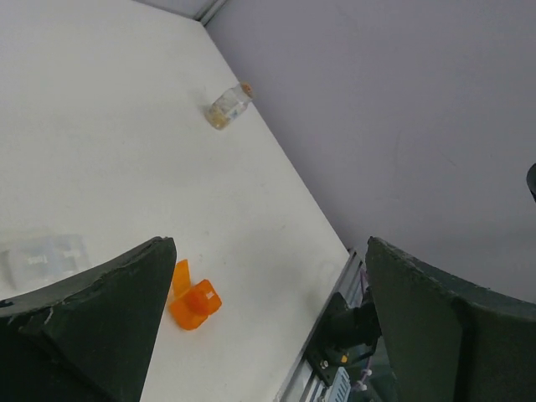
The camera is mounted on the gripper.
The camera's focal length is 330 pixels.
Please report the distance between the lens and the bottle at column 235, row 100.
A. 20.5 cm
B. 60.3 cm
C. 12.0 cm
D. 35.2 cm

B.

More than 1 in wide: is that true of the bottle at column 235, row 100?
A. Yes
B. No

A.

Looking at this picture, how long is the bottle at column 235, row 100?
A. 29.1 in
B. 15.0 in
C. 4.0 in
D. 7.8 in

C.

